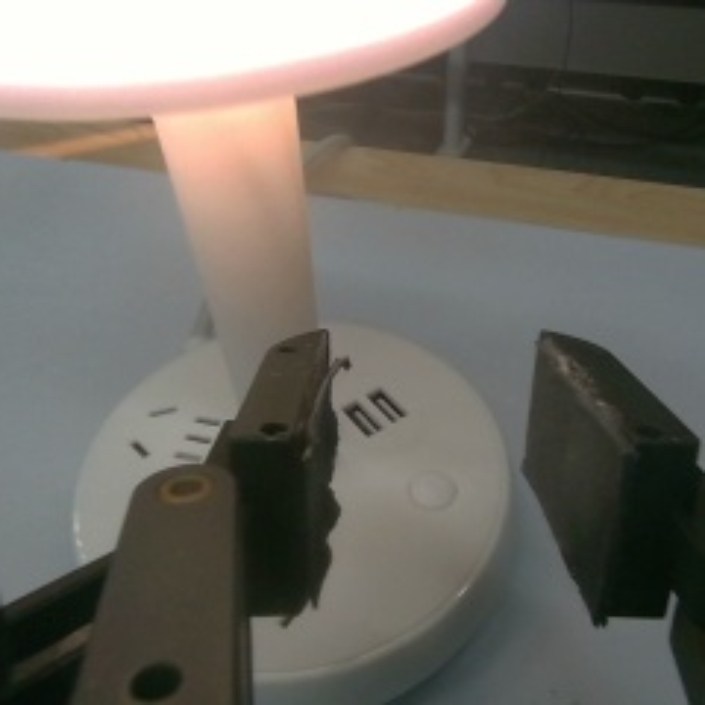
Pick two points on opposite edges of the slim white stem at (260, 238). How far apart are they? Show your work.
True span ≈ 2.1 cm
Opposite edges: (196, 257), (306, 225)
Span in the image = √((306 − 196)² + (257 − 225)²) = 115 px
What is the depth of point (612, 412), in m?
0.079
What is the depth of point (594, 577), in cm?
8.0
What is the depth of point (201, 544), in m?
0.061
